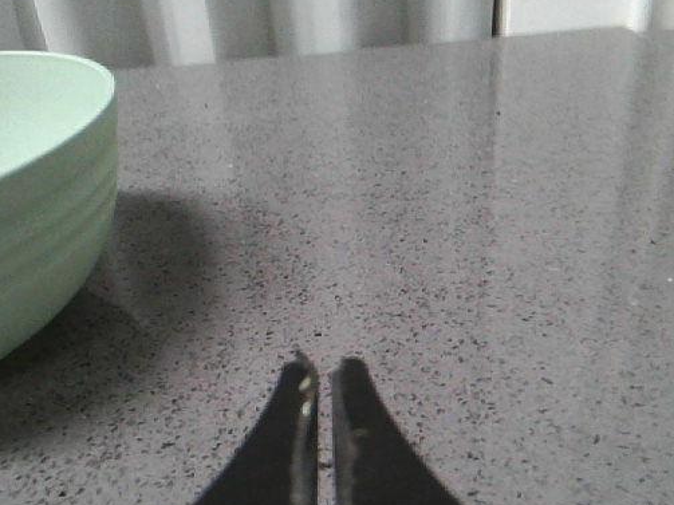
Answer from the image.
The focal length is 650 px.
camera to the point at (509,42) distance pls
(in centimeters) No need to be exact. 61 cm
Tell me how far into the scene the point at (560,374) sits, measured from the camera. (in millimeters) 244 mm
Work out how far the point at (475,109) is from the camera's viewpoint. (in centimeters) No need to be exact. 47 cm
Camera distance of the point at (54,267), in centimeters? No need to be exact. 23 cm
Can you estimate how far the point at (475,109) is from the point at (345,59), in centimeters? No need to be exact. 18 cm
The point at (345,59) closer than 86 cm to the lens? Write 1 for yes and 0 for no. 1
